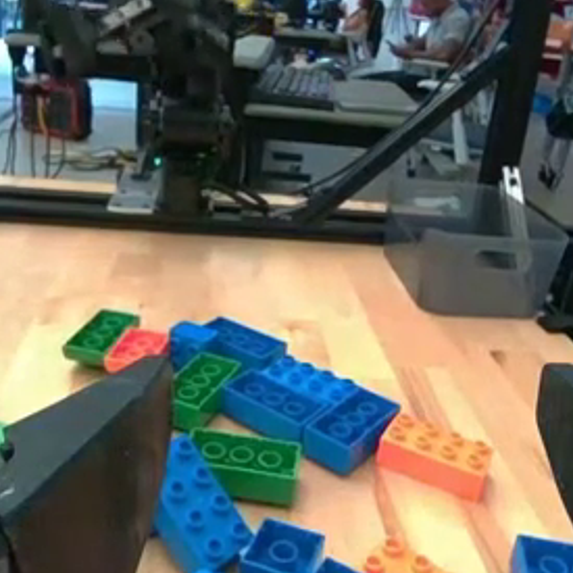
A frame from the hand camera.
Prompt: Quick one: is the orange block seen at (x=428, y=451) under 2 inches wide? Write 1 for yes and 0 for no.
Response: 1

